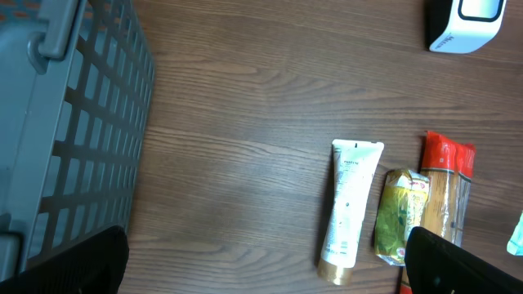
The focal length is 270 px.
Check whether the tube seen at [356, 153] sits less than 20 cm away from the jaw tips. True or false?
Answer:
False.
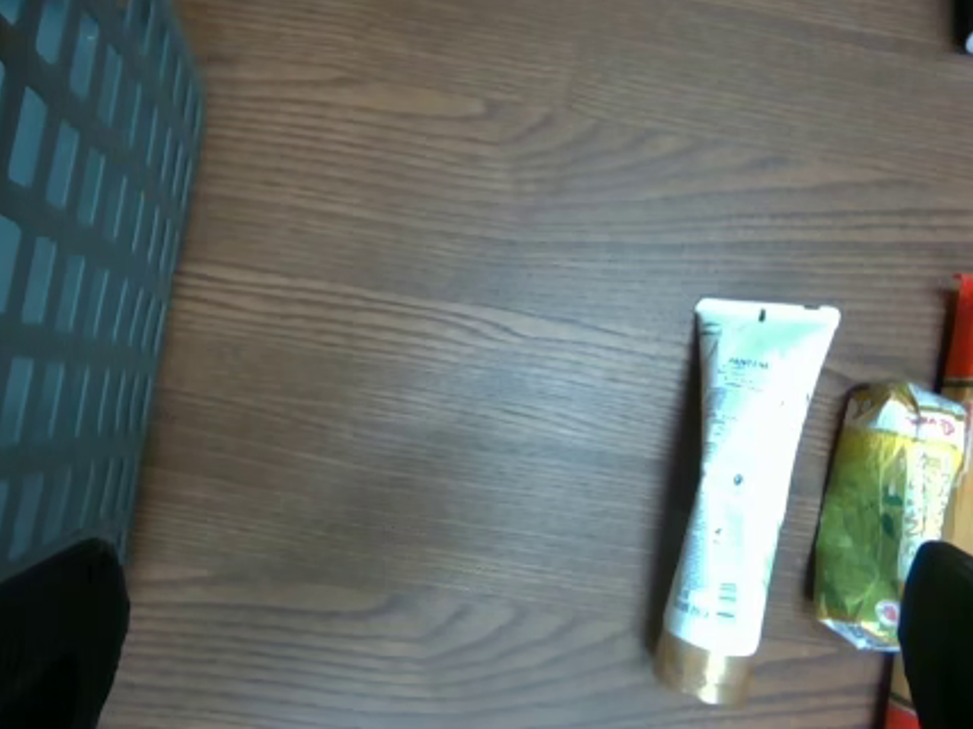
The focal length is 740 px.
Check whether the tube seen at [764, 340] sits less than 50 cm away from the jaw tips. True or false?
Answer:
True.
